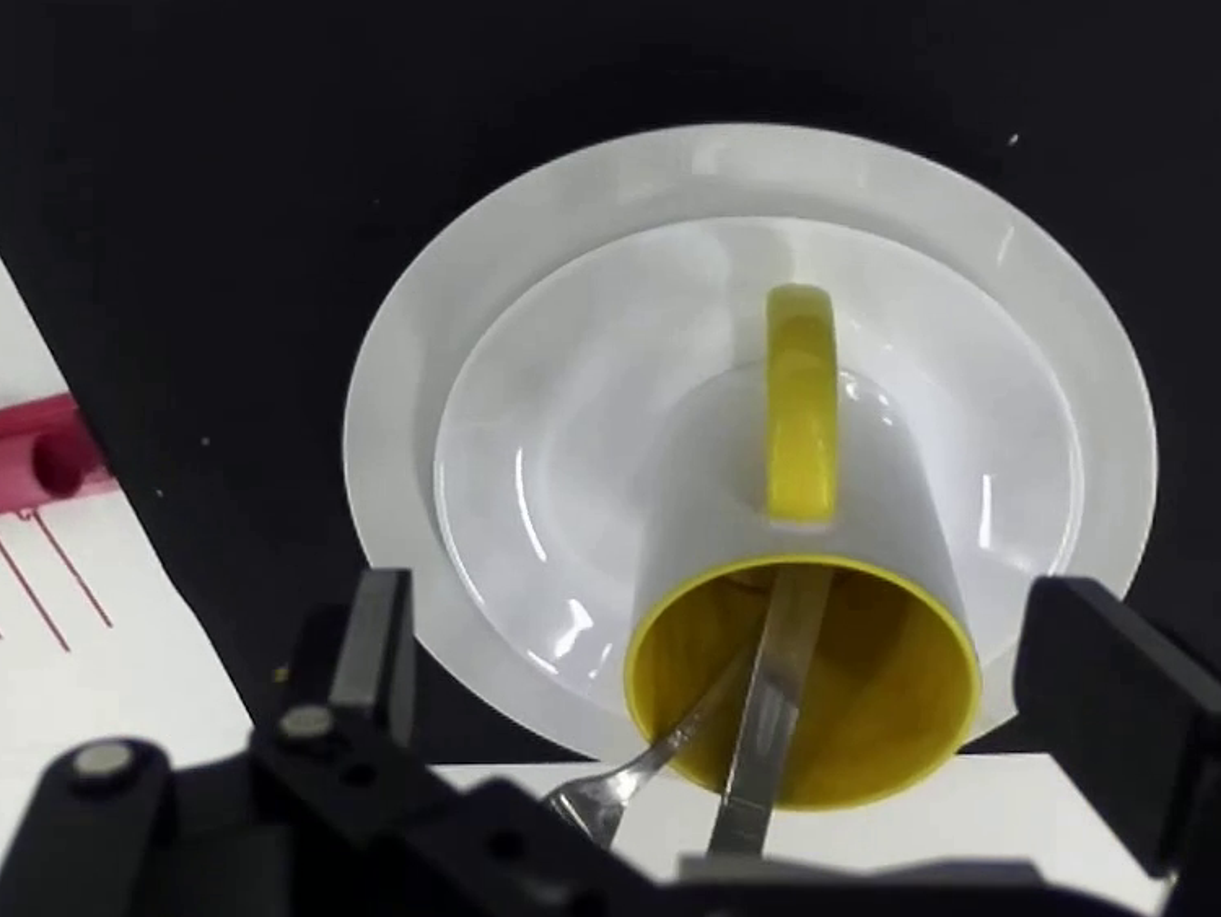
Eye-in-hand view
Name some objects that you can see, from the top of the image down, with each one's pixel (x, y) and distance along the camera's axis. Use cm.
1. white plate: [411, 355], 33.8 cm
2. white plate: [549, 434], 34.9 cm
3. white and yellow mug: [793, 458], 24.4 cm
4. silver knife: [798, 601], 29.3 cm

